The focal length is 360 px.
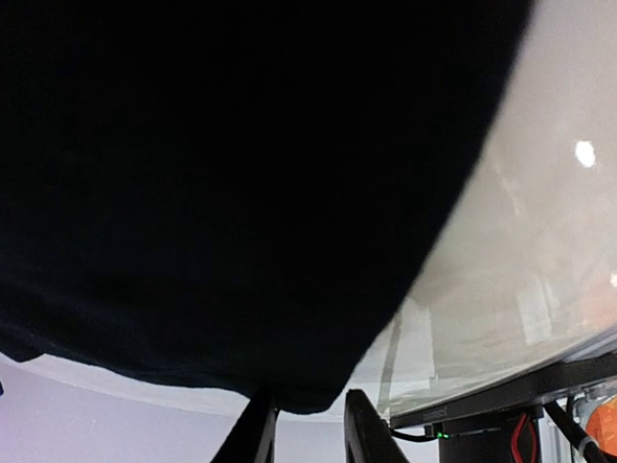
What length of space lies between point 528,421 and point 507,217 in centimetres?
18.4

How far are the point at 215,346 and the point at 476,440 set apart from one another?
16.3 centimetres

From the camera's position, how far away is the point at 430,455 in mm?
345

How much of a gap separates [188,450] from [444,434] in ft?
0.864

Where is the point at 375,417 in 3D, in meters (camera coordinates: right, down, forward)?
(0.016, 0.044, 0.075)

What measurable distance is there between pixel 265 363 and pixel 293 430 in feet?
1.116

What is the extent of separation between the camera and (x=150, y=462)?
0.964 feet

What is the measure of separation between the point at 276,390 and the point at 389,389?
0.148 ft

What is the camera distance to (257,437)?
0.068 m

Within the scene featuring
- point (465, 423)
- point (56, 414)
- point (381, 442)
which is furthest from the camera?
point (56, 414)

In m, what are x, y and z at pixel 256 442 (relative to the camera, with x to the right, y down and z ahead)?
(-0.011, 0.045, 0.066)

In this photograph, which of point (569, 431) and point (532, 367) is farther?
point (569, 431)

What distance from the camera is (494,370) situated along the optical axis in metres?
0.098

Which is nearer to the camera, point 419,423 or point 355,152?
point 355,152

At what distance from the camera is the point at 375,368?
8.3 cm

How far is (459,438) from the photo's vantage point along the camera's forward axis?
0.517 feet

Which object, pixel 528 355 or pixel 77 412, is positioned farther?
pixel 77 412

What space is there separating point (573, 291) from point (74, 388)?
458 mm

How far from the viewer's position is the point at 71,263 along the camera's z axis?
0.041 m

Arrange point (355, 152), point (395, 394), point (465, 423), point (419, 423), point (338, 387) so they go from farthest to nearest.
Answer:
point (419, 423)
point (465, 423)
point (395, 394)
point (338, 387)
point (355, 152)

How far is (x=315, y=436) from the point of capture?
355 mm

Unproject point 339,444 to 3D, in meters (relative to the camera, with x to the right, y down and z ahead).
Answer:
(0.035, 0.245, 0.357)

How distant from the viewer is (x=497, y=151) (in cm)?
2.6
